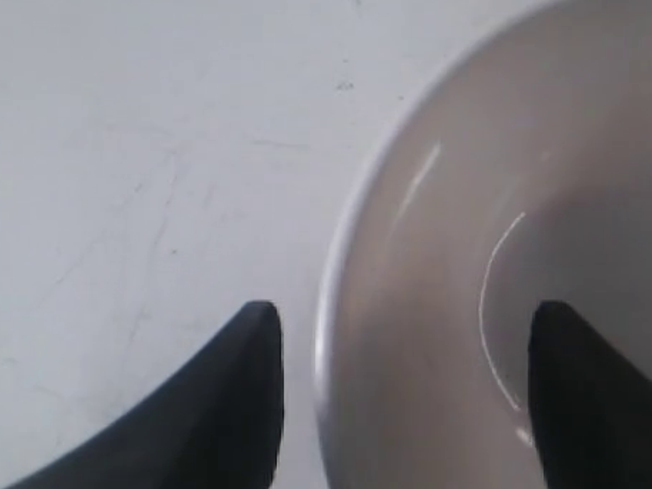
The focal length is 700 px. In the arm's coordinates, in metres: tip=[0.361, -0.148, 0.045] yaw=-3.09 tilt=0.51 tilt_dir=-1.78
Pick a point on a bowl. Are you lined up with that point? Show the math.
Bowl: pixel (637, 160)
Where the gripper would land: (398, 342)
Offset right in the image ≈ 0.050 m
Offset up in the image ≈ 0.035 m
Image right, in the arm's axes = (cos(yaw), sin(yaw)) = (cos(-3.09), sin(-3.09)) = (-0.999, -0.052)
Image up, in the arm's axes = (-sin(yaw), cos(yaw)) = (0.052, -0.999)
Move = offset right × image right + offset up × image up = 0.050 × (-0.999, -0.052) + 0.035 × (0.052, -0.999) = (-0.048, -0.038) m
Goal = tip + move = (0.361, -0.148) + (-0.048, -0.038) = (0.313, -0.186) m
Length of the move = √((-0.048)² + (-0.038)²) = 0.061 m
Lined up (within 0.02 m)? 0.061 ≥ 0.02, so no
